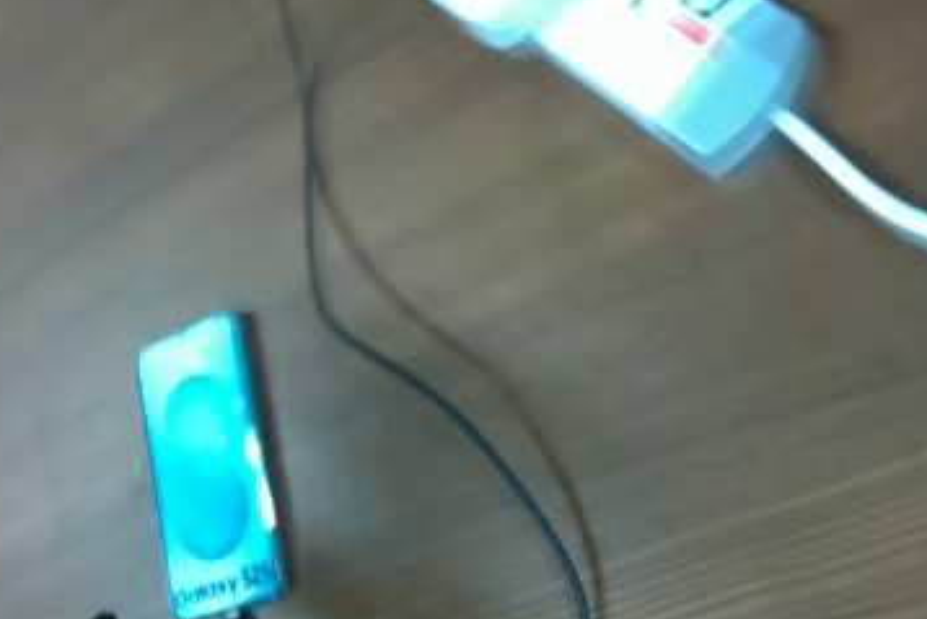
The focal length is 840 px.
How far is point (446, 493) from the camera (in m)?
0.37
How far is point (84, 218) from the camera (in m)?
0.49
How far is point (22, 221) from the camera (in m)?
0.52
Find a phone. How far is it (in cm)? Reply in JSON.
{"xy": [198, 366], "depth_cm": 42.6}
